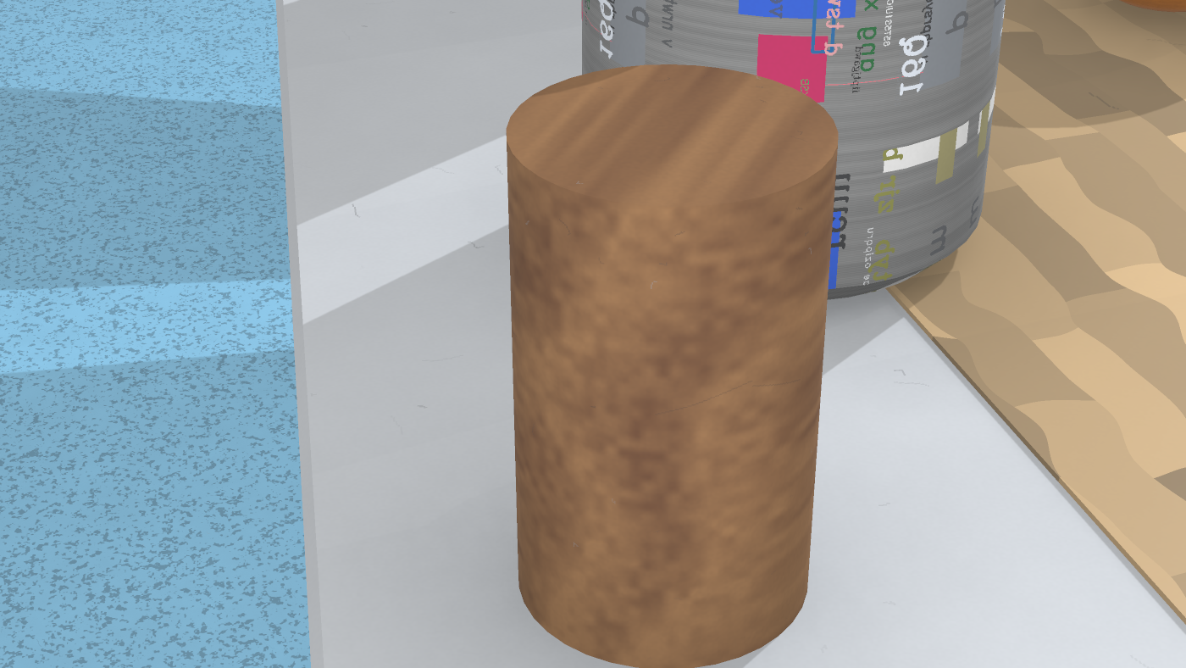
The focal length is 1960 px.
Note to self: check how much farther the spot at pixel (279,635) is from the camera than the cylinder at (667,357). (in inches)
~45.1 inches.
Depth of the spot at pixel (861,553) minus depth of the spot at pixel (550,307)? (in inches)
~1.9 inches.
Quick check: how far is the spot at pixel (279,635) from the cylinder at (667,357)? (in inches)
~46.8 inches.
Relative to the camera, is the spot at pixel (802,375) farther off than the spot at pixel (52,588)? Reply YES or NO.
NO.
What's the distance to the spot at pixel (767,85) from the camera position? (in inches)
~11.2 inches.
